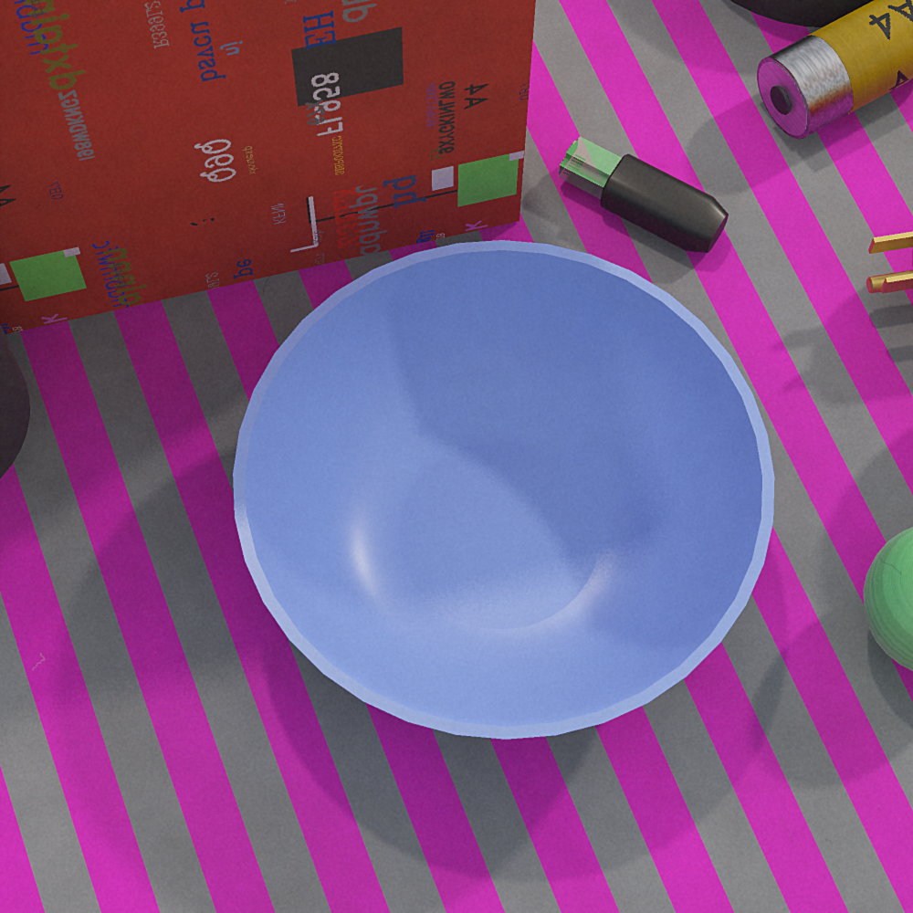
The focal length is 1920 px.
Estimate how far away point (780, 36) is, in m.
0.587
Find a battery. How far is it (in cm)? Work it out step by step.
Pixel: (838, 68)
Endpoints: (825, 27), (865, 103)
Apparent size = sqrt((865 - 825)^2 + (103 - 27)^2) = 86 px
Actual size ≈ 2.5 cm
Distance = focal length * actual size / apparent size = 1920 * 2.5 / 86 = 55.8 cm
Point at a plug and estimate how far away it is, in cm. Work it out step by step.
Pixel: (645, 195)
Endpoints: (565, 155), (720, 234)
Apparent size = sqrt((720 - 565)^2 + (234 - 155)^2) = 174 px
Actual size ≈ 5.1 cm
Distance = focal length * actual size / apparent size = 1920 * 5.1 / 174 = 56.3 cm
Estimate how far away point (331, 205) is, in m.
0.525
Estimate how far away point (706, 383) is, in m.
0.501
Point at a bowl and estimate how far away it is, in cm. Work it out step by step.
Pixel: (503, 489)
Endpoints: (235, 508), (772, 470)
Apparent size = sqrt((772 - 235)^2 + (508 - 470)^2) = 538 px
Actual size ≈ 13.4 cm
Distance = focal length * actual size / apparent size = 1920 * 13.4 / 538 = 47.8 cm
